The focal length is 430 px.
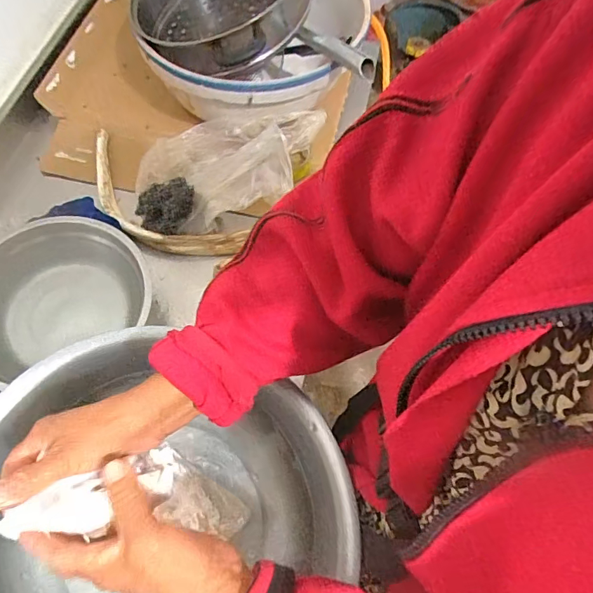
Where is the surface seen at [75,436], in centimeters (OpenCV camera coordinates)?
(-15.9, 10.1, 27.9)

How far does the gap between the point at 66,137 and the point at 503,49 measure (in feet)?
2.337

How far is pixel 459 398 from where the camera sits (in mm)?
224

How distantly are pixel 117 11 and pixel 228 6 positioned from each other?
27.3 centimetres

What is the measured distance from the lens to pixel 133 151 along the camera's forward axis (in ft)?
2.554

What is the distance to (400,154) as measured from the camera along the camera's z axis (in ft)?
0.975

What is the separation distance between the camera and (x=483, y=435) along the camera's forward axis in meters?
0.239

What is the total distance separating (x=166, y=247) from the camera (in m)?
0.642

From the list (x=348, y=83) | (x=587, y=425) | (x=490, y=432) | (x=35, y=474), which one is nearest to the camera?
(x=587, y=425)

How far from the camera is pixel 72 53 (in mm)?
800

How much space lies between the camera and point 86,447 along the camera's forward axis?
27.6 centimetres

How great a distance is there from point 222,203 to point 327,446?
39.4cm

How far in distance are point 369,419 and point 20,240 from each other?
1.671ft

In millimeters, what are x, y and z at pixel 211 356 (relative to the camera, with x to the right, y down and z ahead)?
(-66, 47, 317)

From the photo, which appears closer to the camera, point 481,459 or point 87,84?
point 481,459

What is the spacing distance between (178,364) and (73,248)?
0.375m

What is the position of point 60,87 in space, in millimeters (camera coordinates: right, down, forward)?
(-435, -376, 772)

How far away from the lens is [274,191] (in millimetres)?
667

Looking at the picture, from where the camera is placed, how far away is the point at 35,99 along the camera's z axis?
2.426ft

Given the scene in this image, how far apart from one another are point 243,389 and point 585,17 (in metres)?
0.272

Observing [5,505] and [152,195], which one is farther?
[152,195]

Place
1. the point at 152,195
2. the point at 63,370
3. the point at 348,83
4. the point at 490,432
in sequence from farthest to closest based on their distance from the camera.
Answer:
the point at 348,83 > the point at 152,195 > the point at 63,370 > the point at 490,432

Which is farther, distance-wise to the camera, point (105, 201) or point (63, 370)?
point (105, 201)
